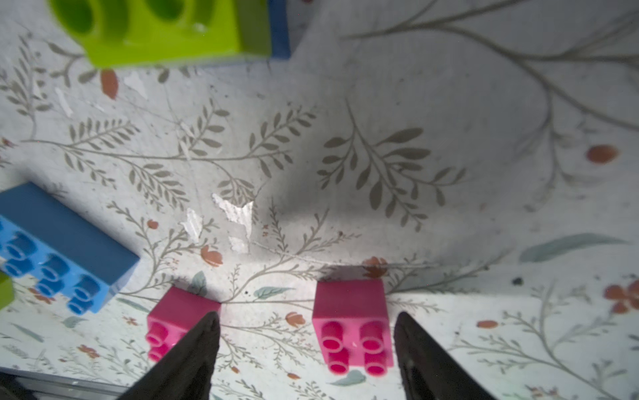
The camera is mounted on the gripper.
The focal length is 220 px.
(1) checking depth order, the blue brick @ [54, 246] or the lime green brick @ [127, 32] nearer the camera?
Solution: lime green brick
(2) Estimate, in the real 3D scene, the distance from the lime green brick @ [127, 32] to the blue brick @ [54, 246]. Give it in millimeters. Just the number.
Solution: 121
(3) To grasp the pink end brick @ [351, 325], what opening width is needed, in millimeters? Just the number.
Solution: 31
(4) distance from camera to the pink end brick @ [351, 325], in millimeters? Just the number.
Solution: 93
